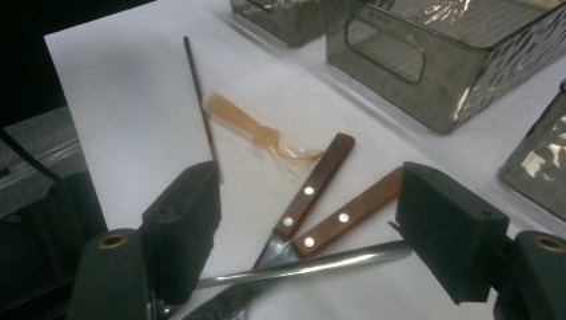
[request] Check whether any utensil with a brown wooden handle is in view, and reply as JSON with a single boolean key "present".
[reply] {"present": true}
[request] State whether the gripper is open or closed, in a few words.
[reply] The gripper is open.
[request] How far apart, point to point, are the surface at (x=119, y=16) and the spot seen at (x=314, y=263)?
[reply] Approx. 46 centimeters.
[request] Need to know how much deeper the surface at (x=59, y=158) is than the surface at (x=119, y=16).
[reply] Approx. 73 centimeters.
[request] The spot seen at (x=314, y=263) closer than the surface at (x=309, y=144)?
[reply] Yes.
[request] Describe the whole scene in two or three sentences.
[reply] Two brown wooden-handled utensils lie crossed on a white surface, along with a shiny metal piece, a thin dark rod and a tan-handled item with a translucent end. Smoky grey see-through containers stand along the top and right. The dark jaws of a gripper reach in from the lower left and lower right.
